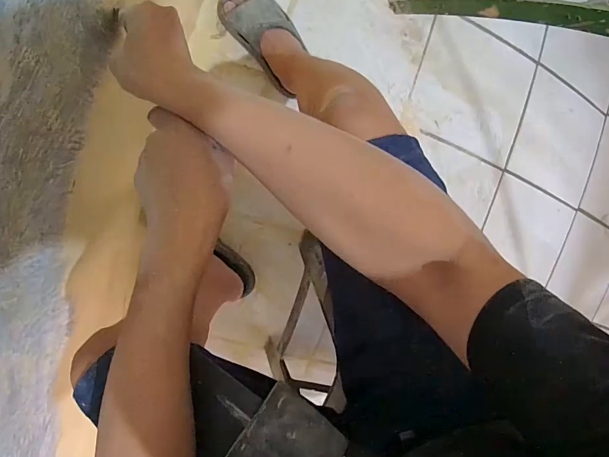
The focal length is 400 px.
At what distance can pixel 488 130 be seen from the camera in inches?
34.68

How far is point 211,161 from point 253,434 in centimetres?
21.8

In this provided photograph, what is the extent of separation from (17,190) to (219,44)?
0.612 metres

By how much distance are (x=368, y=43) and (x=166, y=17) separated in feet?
1.961

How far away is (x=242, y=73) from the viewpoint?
788 millimetres

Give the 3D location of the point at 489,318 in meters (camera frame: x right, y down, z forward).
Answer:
(0.110, 0.051, 0.217)

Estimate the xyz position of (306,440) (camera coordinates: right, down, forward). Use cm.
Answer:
(0.3, 18.7, 32.2)

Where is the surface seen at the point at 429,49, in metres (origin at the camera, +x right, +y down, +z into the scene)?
(0.281, -0.407, 0.818)

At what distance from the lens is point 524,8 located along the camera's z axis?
17.53 inches

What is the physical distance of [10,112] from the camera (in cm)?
23.7

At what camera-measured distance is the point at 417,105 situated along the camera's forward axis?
84.8 centimetres

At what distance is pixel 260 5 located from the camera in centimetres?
69.0

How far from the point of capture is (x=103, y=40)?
0.355 metres

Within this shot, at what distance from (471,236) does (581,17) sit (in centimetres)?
36.9

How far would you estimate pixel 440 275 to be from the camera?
0.843 feet

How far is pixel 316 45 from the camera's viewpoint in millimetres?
795

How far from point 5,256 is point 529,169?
3.500 feet

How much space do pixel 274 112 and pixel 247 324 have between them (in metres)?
0.713
